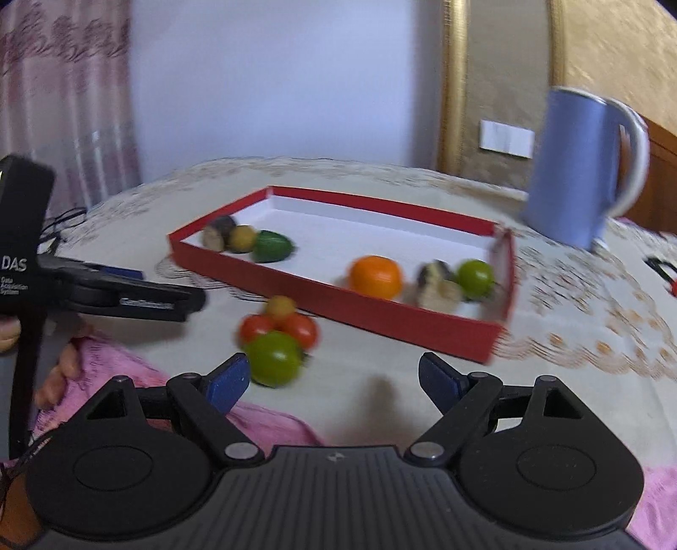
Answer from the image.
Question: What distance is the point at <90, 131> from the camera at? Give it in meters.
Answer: About 0.869 meters.

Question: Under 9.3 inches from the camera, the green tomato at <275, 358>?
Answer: Yes

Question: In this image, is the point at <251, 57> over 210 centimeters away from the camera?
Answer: No

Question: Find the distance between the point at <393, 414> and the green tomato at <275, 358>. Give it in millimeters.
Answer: The distance is about 73 millimeters.

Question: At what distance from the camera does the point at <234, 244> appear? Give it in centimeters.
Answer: Close to 31.1 centimeters.

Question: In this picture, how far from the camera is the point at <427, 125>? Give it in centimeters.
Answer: I'd estimate 89.8 centimeters.

